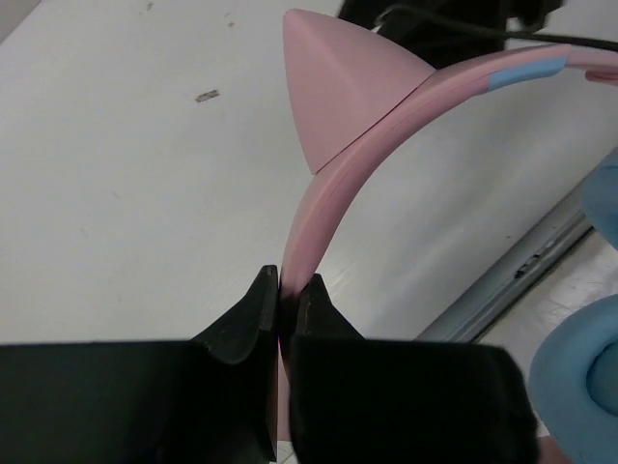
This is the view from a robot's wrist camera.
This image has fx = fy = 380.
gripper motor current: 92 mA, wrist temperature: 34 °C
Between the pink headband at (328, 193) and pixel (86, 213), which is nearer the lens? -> The pink headband at (328, 193), it seems.
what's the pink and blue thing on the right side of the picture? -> looks like cat-ear headphones
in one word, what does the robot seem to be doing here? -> grasping
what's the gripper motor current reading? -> the gripper motor current is 92 mA.
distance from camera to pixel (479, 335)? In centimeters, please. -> The camera is 39.1 cm from pixel (479, 335).
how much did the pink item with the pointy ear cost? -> can't tell from a photo
